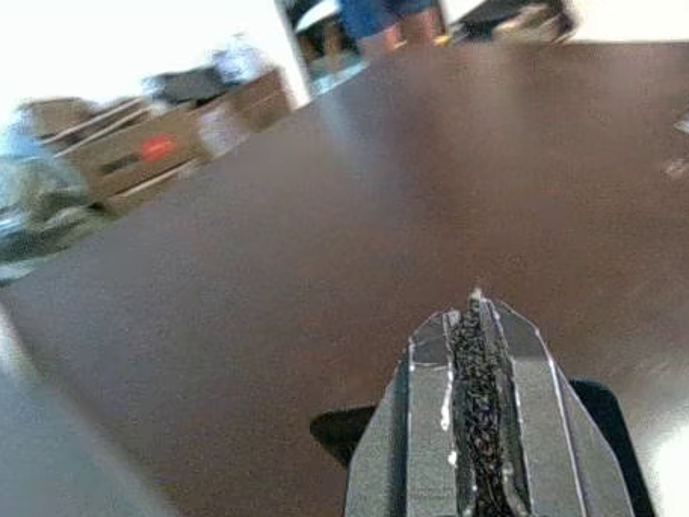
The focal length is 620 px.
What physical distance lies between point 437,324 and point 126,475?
0.335m

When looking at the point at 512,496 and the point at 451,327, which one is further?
the point at 451,327

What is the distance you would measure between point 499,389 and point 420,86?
753mm

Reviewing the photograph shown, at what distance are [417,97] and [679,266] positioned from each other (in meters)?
0.467

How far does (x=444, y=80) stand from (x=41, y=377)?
0.560m

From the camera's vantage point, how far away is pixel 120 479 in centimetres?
37.4

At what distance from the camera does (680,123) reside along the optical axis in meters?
0.492

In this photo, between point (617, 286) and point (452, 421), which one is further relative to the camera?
point (617, 286)

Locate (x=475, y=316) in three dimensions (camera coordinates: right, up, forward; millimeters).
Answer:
(21, -9, 97)

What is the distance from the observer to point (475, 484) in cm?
6.9

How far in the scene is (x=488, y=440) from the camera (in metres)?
0.071

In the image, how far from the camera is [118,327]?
532mm

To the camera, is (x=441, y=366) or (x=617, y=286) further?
(x=617, y=286)

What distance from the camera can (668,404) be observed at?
0.937 feet

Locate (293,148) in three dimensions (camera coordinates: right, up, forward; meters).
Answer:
(-0.062, 0.136, 0.773)

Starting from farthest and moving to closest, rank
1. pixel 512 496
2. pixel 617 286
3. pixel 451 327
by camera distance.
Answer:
pixel 617 286 → pixel 451 327 → pixel 512 496

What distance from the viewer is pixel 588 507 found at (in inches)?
2.44

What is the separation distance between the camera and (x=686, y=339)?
0.318 metres

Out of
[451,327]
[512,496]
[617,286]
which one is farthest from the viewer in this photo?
[617,286]

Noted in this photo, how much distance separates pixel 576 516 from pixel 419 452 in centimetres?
1.8

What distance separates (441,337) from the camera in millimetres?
91

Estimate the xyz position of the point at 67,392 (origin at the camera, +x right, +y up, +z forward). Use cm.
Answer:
(-20.6, -10.0, 47.8)

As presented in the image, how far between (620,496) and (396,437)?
0.026m
